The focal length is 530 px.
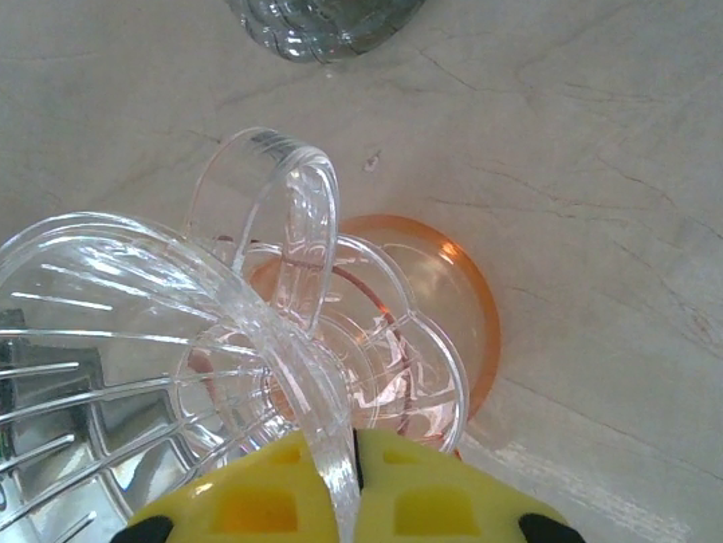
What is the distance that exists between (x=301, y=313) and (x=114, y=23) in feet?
0.753

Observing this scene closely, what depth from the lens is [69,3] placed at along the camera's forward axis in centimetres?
31.0

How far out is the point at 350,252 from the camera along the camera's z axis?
9.59 inches

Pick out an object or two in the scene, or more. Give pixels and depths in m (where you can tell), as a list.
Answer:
- orange cup [456,291]: 0.233 m
- clear ribbed dripper [116,366]

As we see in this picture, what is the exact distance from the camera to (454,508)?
7.1cm

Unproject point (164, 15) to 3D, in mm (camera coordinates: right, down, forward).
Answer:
(-110, -143, 284)

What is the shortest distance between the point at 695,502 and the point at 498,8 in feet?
0.686

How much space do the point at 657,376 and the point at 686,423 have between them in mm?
20

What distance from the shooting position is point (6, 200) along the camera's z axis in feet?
1.131

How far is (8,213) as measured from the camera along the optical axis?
13.60 inches

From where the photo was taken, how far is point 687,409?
0.205 metres

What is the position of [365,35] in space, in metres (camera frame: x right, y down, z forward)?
(0.002, -0.098, 0.216)

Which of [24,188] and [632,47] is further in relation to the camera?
[24,188]

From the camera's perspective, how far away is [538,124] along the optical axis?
0.217 m

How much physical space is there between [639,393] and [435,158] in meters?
0.125

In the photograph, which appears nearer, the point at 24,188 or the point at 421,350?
the point at 421,350

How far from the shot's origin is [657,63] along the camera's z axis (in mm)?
199

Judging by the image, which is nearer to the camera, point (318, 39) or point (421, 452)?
point (421, 452)
